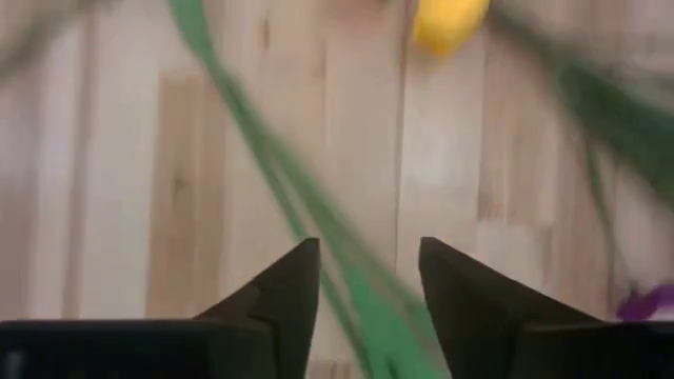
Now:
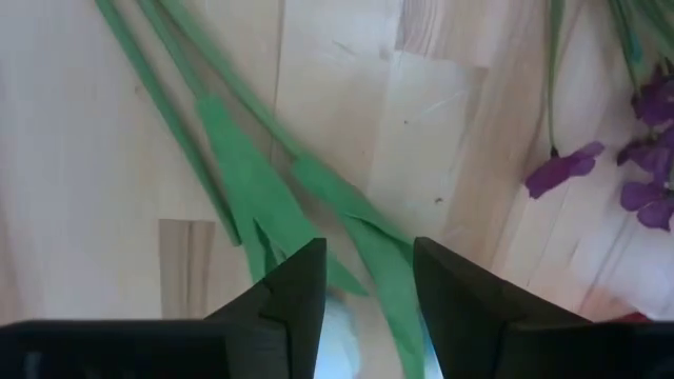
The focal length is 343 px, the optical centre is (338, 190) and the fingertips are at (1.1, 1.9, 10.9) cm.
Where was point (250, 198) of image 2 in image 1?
[383, 342]
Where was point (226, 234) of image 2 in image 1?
[360, 373]
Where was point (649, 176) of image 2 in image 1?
out of view
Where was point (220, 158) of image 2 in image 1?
[360, 312]
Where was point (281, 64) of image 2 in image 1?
[399, 240]
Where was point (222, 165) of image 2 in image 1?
[361, 317]
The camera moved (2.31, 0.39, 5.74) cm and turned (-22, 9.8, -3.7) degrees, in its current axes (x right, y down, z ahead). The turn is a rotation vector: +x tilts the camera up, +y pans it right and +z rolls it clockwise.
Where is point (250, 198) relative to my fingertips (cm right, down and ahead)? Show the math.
Same point in image 1: (383, 342)
Lens distortion: small
Without the rotation = (383, 342) rotated by (22, -9.8, 3.7) degrees = (317, 201)
Shift in x = 317 - 250 = 67 px
Pixels from centre = 317 - 338 = -21 px
Depth = (focal length * move right - pixels from centre * move ahead) / shift = (343 * 2.31 - (-21) * 5.74) / 67 = (792.33 - (-120.54)) / 67 = 912.87 / 67 = 13.6 cm
Right of the camera = (x - centre x) * depth / focal length = (250 - 338) * 13.6 / 343 = -3.5 cm
Down from the camera = (y - centre y) * depth / focal length = (198 - 190) * 13.6 / 343 = 0.3 cm
Offset = (right, down, depth) - fingertips = (-3.5, 0.3, 13.6) - (1.1, 1.9, 10.9) = (-4.6, -1.6, 2.7) cm
Would the fingertips close on that exact spot? no
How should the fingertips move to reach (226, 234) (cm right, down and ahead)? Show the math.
Same point in image 1: (360, 373)
Lens distortion: small
Without the rotation = (360, 373) rotated by (22, -9.8, 3.7) degrees = (295, 226)
Shift in x = 295 - 226 = 69 px
Pixels from centre = 295 - 338 = -43 px
Depth = (focal length * move right - pixels from centre * move ahead) / shift = (343 * 2.31 - (-43) * 5.74) / 69 = (792.33 - (-246.82)) / 69 = 1039.15 / 69 = 15.1 cm
Right of the camera = (x - centre x) * depth / focal length = (226 - 338) * 15.1 / 343 = -4.9 cm
Down from the camera = (y - centre y) * depth / focal length = (234 - 190) * 15.1 / 343 = 1.9 cm
Offset = (right, down, depth) - fingertips = (-4.9, 1.9, 15.1) - (1.1, 1.9, 10.9) = (-6.0, 0.0, 4.2) cm
Would the fingertips close on that exact spot? no
